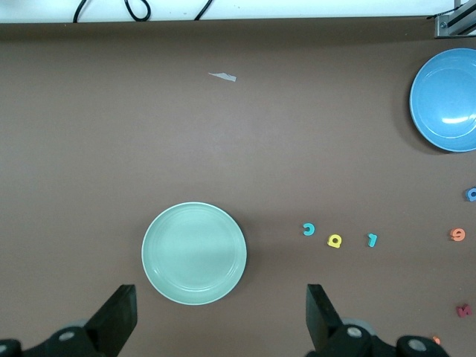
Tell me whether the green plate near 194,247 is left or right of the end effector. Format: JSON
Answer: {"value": "left"}
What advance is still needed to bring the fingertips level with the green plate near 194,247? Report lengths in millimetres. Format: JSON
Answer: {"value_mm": 393}
